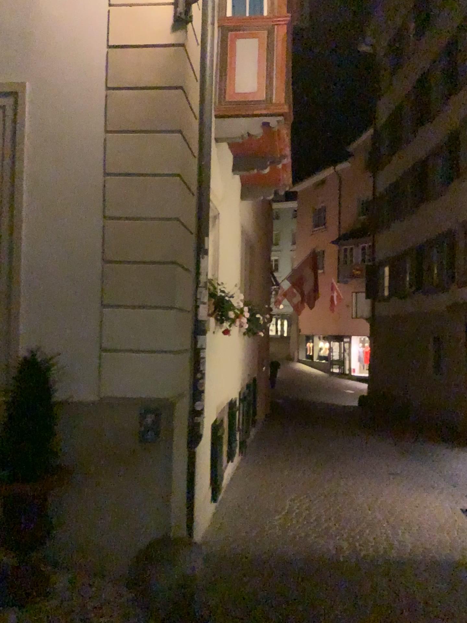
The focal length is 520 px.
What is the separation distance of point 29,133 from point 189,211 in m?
1.34

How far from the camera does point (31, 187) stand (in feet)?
12.5

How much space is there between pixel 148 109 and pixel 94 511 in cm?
285

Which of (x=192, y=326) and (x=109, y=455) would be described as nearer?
(x=109, y=455)

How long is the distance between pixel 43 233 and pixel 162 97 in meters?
1.30

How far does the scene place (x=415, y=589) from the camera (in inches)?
155

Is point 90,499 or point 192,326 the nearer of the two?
point 90,499

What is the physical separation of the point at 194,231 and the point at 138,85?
1.11 metres

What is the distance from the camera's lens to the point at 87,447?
11.9 ft

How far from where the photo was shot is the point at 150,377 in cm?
366

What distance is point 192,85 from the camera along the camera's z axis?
398 cm

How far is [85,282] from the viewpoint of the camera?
3.74 metres

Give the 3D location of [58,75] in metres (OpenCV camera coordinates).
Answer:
(-1.28, -1.68, 3.82)

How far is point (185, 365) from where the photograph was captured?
12.0 feet

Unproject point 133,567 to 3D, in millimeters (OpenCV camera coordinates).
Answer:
(-666, 1770, 3512)

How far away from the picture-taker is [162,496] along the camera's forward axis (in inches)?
140

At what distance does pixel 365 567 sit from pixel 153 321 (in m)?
2.74

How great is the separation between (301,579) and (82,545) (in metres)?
1.71

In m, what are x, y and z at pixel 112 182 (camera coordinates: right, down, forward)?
(-0.87, -0.88, 3.75)

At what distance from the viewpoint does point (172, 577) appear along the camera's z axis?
10.8ft
